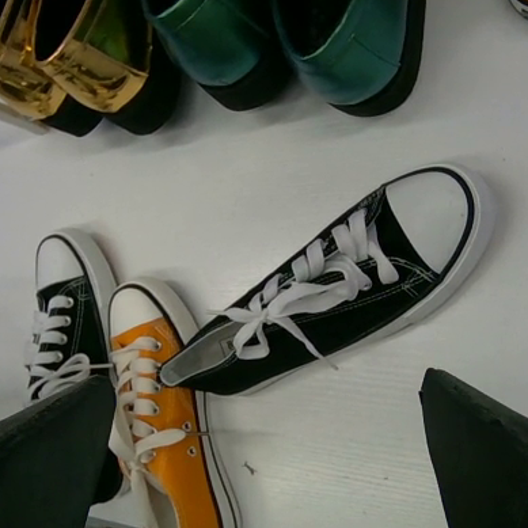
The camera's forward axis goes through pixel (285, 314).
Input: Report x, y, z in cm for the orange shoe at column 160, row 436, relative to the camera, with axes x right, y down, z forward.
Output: (-9.2, 9.0, 39.7)
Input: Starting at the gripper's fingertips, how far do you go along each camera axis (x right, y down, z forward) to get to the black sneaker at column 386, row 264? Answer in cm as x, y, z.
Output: (6.9, -5.1, 18.8)
